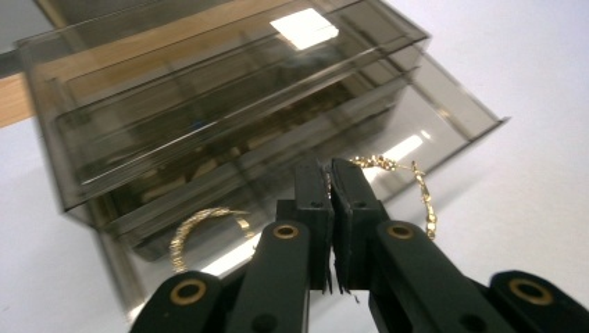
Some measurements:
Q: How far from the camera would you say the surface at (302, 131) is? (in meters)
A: about 0.206 m
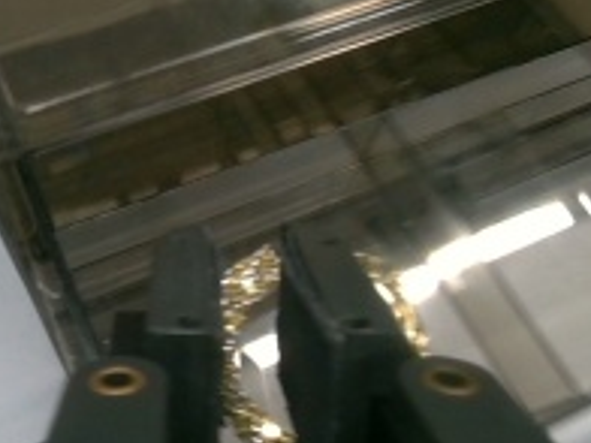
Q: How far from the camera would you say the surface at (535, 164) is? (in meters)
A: about 0.258 m
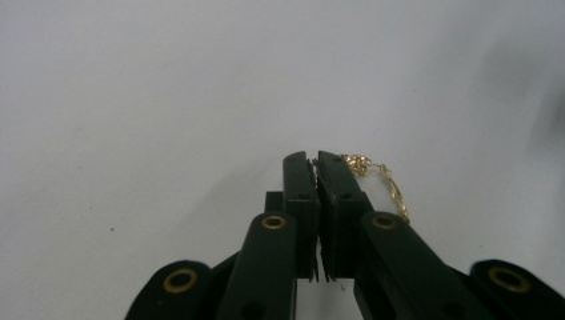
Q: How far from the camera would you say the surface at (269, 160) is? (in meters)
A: about 0.138 m
